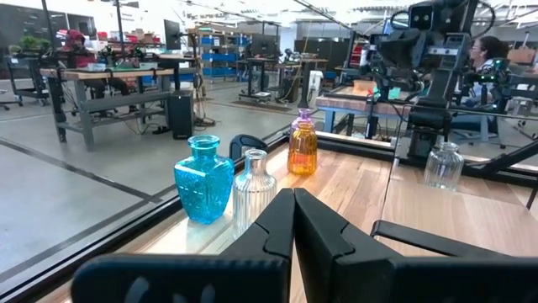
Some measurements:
How far across, left or right, is the teal blue vase from the jaws? Roughly is fine. Tell me briefly.
About 11 centimetres left.
Work out how far the teal blue vase is from the camera's viewpoint. Roughly is fine. Tell me briefly.
Depth: 38 centimetres.
